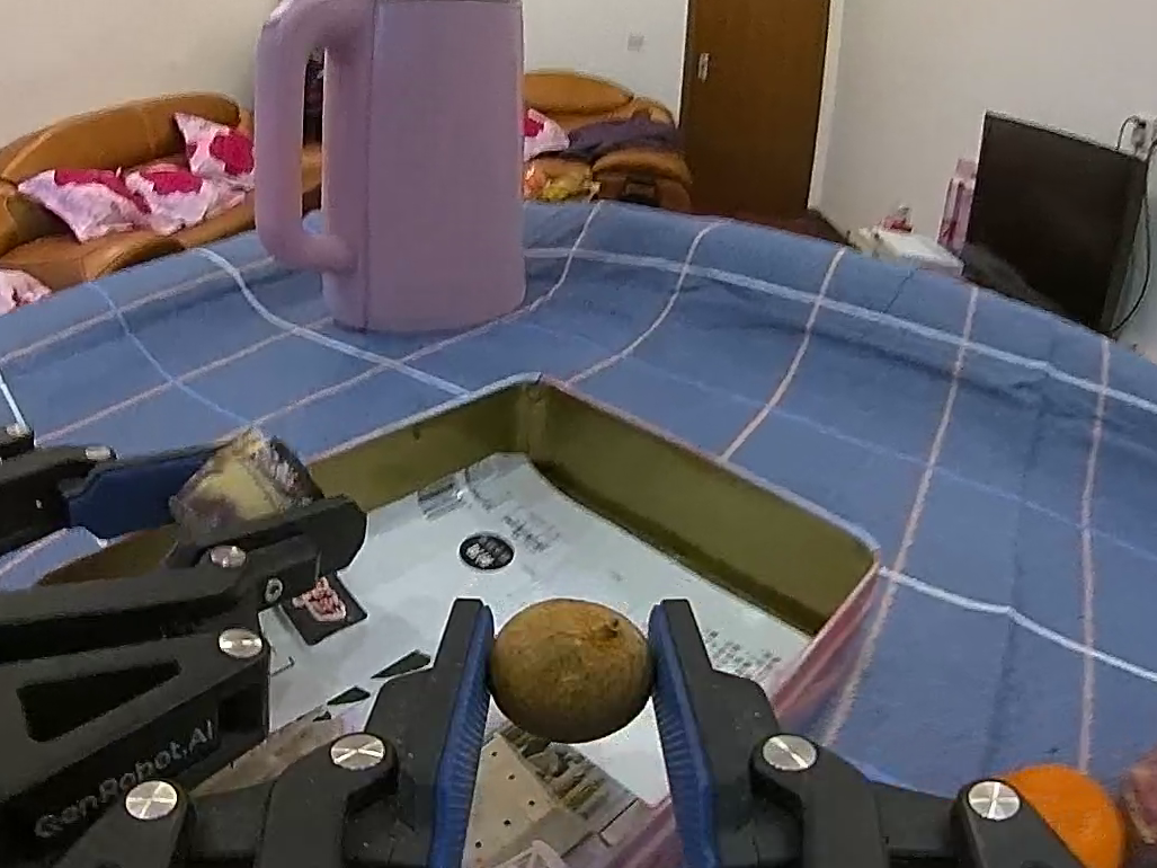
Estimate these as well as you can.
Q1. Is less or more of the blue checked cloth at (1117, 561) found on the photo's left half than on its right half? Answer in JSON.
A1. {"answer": "less"}

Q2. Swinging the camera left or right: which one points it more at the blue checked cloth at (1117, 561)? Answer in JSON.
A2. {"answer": "right"}

